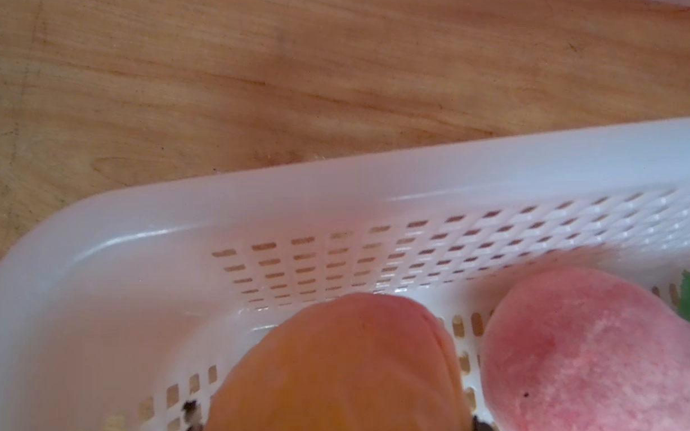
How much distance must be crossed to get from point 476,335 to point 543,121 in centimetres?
11.7

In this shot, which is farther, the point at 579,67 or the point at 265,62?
the point at 579,67

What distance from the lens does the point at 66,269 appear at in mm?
76

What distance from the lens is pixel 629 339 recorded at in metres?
0.121

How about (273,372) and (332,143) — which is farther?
(332,143)

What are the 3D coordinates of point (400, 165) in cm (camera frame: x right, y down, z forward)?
(1.3, -1.1, 9.0)

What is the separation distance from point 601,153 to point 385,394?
0.075 meters

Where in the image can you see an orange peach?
(339, 360)

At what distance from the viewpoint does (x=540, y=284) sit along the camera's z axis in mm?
143

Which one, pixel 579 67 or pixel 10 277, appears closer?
pixel 10 277

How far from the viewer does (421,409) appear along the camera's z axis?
78 millimetres

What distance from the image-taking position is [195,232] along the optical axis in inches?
3.27

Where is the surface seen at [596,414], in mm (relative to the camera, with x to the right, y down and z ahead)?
(77, 58, 118)

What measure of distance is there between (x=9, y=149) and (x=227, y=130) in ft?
0.351

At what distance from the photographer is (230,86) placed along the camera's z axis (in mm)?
200

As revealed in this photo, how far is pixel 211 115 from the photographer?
0.642ft

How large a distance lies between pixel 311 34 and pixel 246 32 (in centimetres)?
3.5

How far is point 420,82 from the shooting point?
213 millimetres

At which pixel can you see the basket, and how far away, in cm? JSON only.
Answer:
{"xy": [304, 184], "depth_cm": 8.6}
